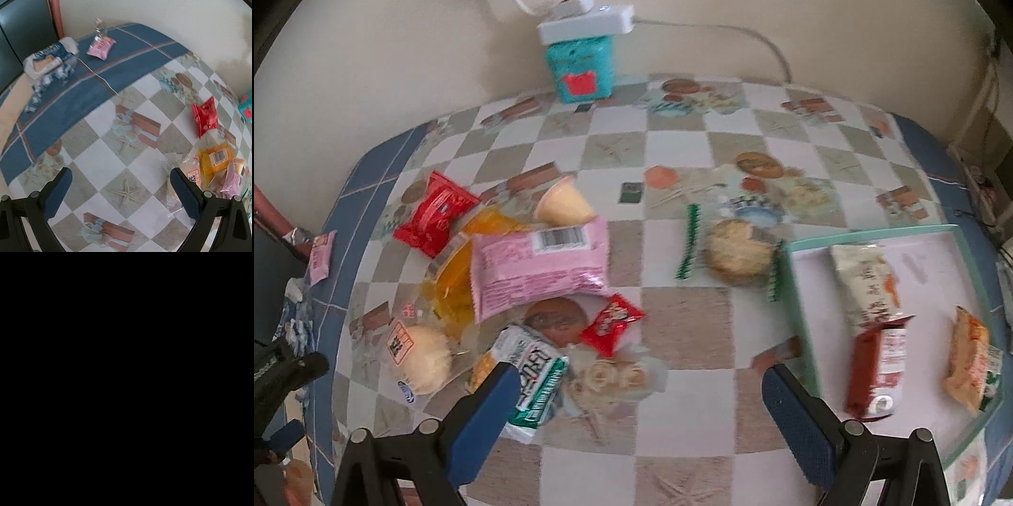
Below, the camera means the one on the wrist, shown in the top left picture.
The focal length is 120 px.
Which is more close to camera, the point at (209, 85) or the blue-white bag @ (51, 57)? The blue-white bag @ (51, 57).
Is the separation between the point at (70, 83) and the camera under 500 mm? Yes.
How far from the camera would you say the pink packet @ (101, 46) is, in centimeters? 25.5 cm.
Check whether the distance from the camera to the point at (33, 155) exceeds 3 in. Yes.
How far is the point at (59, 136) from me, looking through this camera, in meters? 0.195 m.
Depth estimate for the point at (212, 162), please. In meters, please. 0.164 m.
